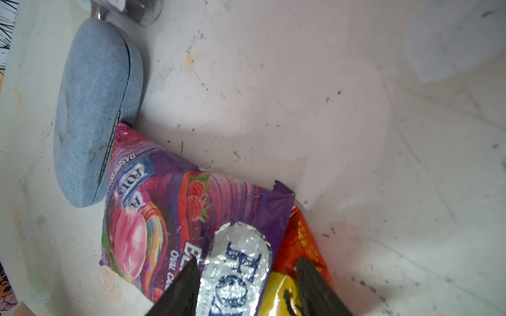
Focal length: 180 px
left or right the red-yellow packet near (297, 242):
right
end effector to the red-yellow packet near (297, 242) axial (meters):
0.009
